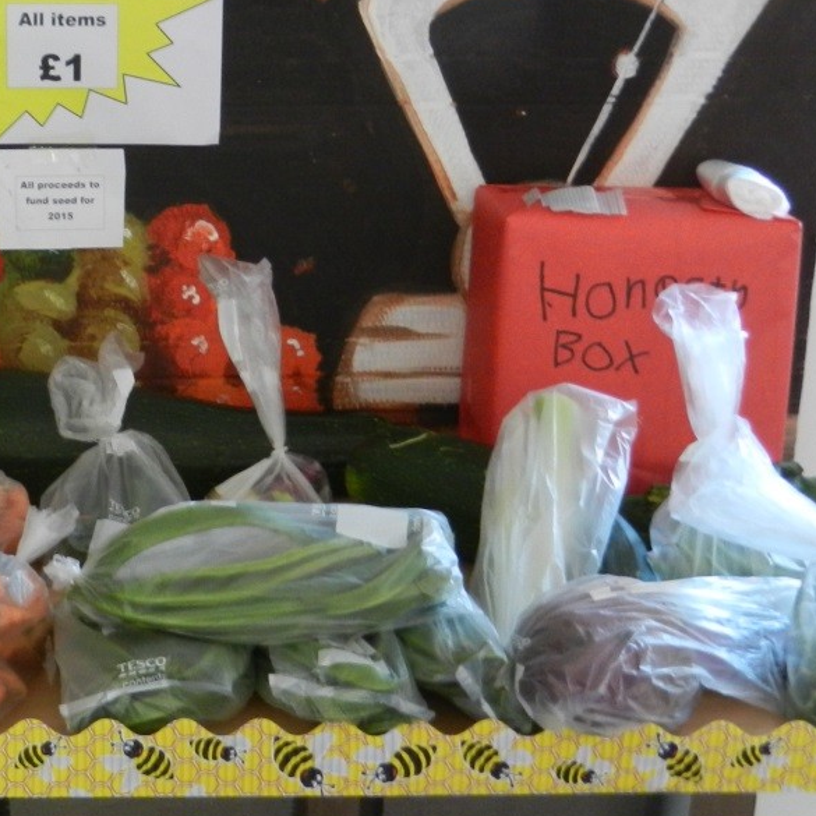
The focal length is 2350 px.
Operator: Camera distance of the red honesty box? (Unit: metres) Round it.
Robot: 2.1 meters
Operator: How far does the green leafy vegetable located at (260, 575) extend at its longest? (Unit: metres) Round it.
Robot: 0.3 meters
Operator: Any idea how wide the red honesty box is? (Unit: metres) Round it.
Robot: 0.3 meters
